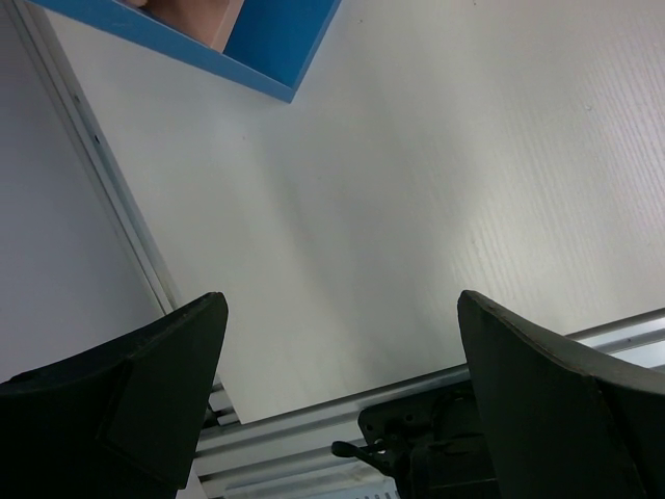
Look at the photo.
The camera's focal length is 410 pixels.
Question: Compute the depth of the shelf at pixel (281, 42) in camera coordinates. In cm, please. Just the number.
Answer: 32.8

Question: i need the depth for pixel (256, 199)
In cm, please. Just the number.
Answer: 37.4

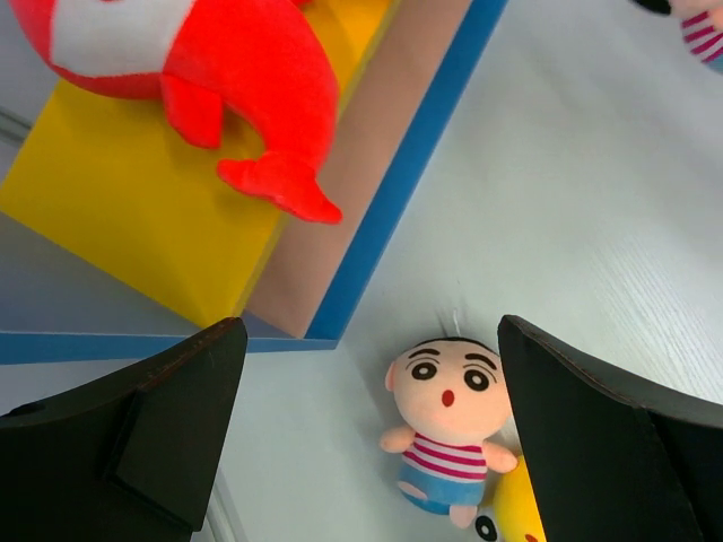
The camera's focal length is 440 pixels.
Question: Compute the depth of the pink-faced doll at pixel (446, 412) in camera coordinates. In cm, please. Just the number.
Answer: 39.4

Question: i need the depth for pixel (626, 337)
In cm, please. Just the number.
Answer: 45.7

